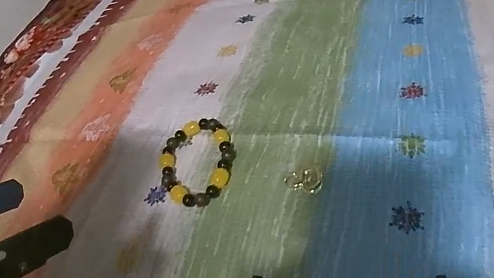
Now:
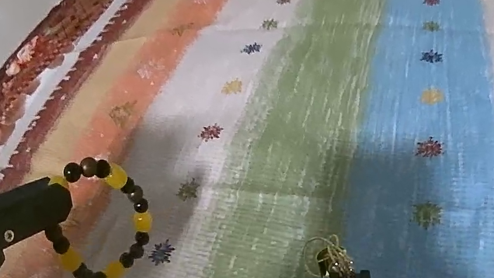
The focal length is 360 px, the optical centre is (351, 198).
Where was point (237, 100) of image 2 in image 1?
[232, 61]
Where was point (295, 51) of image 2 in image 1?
[287, 20]
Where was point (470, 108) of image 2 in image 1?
[450, 59]
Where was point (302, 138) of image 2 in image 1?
[293, 88]
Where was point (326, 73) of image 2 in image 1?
[315, 35]
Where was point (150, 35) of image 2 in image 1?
[148, 16]
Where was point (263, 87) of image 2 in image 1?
[256, 50]
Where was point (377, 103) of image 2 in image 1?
[363, 57]
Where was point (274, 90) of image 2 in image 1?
[266, 51]
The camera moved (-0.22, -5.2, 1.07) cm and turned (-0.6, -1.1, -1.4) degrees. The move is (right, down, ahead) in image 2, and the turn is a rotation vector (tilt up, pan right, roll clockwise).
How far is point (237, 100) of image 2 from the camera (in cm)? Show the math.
In image 1: (232, 61)
Lens distortion: too large to triangulate
Depth ~ 32.4 cm
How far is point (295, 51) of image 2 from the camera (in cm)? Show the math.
In image 1: (287, 20)
Lens distortion: too large to triangulate
Depth ~ 35.4 cm
